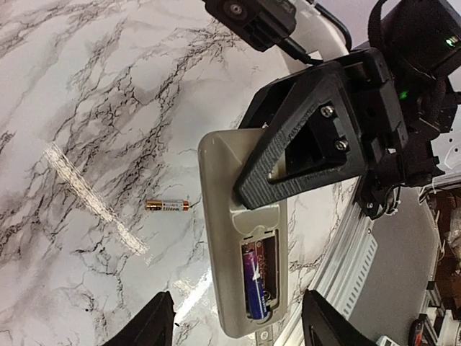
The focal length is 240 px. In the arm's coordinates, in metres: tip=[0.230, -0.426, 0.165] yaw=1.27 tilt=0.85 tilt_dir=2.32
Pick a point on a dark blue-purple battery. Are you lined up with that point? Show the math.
Dark blue-purple battery: pixel (253, 281)
Spot straight below the gripper: (163, 272)
Gap right in the picture ~ 0.024 m
Gap up in the picture ~ 0.005 m (as if seen from straight overhead; perspective puts the point's pixel below the landing spot)
Picture right, in the arm's axes = (cos(yaw), sin(yaw)) = (cos(1.27), sin(1.27)) = (0.296, 0.955)
Picture up, in the arm's axes = (-sin(yaw), cos(yaw)) = (-0.955, 0.296)
Move = gap right * picture right + gap up * picture up = 0.024 * (0.296, 0.955) + 0.005 * (-0.955, 0.296) = (0.002, 0.024) m
Target = tip + move = (0.230, -0.426) + (0.002, 0.024) = (0.232, -0.402) m
Length of the move = sqrt(0.002**2 + 0.024**2) = 0.024 m
Lined up (within 0.02 m)? 0.024 >= 0.02, so no
